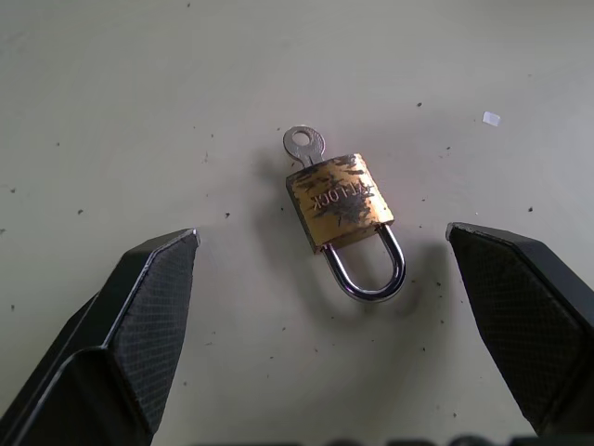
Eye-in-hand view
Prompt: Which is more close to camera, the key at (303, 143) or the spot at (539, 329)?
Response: the spot at (539, 329)

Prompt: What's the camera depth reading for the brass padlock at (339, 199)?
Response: 9.8cm

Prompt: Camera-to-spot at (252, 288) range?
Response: 10.3cm

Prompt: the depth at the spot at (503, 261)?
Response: 7.5cm

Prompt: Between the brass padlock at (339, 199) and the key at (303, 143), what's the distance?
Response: 2.8cm

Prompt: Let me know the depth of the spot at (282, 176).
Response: 11.5cm

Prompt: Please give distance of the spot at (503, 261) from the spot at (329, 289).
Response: 4.5cm

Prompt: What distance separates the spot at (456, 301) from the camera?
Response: 10.1cm

